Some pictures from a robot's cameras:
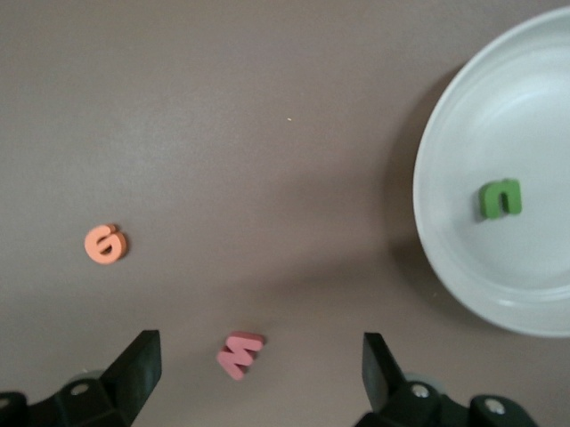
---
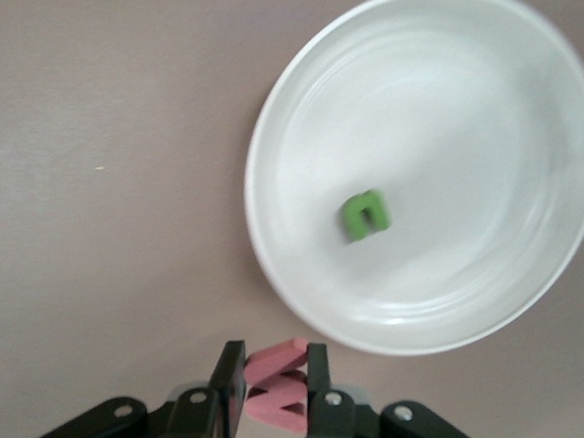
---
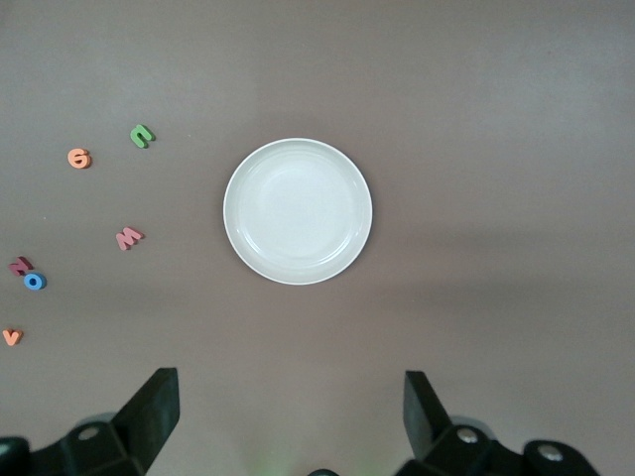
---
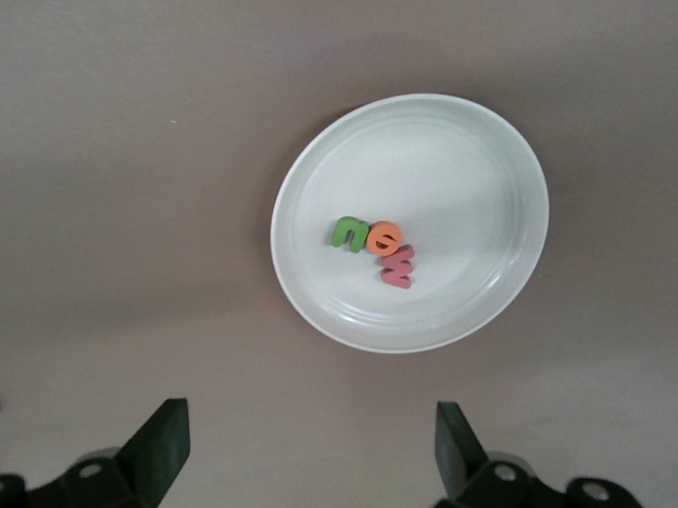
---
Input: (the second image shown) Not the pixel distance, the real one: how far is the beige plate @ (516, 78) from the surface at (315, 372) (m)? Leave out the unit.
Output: 0.193
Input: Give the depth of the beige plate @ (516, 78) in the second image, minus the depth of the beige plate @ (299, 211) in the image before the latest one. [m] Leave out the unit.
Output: -0.311
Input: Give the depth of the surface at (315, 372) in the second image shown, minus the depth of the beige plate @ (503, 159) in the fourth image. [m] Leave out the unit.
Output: -0.151
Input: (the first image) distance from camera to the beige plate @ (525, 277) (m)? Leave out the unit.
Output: 0.236
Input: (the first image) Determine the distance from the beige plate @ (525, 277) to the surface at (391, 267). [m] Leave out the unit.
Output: 0.092
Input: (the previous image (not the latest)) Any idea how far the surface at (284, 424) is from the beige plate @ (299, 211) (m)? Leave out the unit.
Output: 0.351
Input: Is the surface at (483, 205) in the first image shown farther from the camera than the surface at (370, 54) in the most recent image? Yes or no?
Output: no
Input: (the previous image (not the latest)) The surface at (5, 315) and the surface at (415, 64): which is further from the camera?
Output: surface at (5, 315)
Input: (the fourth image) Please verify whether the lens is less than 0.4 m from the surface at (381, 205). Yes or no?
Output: yes
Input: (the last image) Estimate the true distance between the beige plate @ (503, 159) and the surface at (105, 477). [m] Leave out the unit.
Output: 0.276
